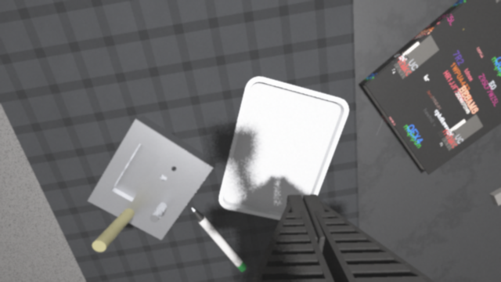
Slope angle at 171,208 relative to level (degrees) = 0°
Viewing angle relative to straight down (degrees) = 15°
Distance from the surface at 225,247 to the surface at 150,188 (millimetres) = 105 mm
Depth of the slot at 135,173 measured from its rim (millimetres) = 5 mm
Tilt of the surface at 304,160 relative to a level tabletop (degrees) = 0°
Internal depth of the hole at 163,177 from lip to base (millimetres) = 8 mm
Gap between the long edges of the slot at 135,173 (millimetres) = 22 mm
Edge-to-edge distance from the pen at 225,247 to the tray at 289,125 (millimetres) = 27 mm
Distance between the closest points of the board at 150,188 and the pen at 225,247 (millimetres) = 7 mm
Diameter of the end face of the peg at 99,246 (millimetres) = 11 mm
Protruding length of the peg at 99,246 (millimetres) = 44 mm
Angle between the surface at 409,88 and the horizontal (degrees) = 0°
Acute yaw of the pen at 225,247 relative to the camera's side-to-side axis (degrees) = 57°
